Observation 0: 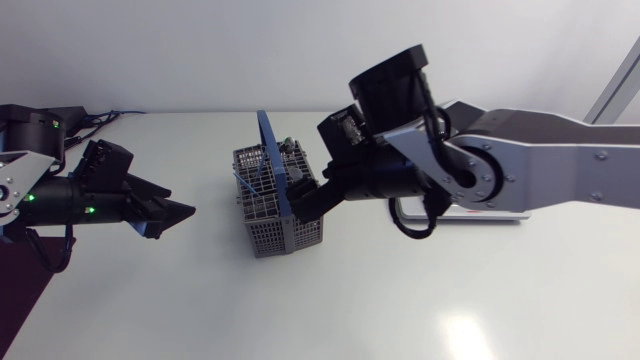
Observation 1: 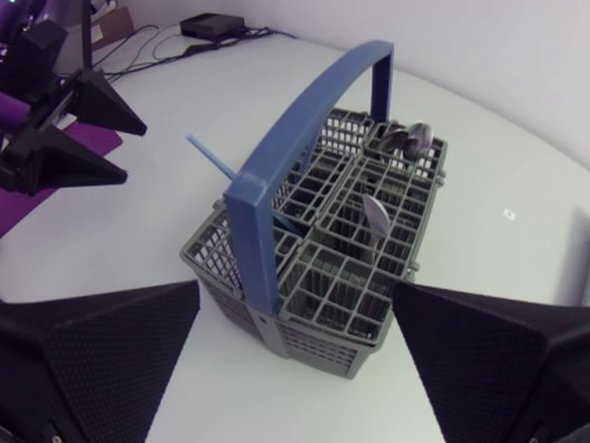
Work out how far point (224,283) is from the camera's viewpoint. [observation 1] 208 mm.
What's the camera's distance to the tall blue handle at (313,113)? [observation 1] 142 mm.
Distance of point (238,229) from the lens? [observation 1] 136 mm.
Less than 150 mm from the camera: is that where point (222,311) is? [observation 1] Nope.
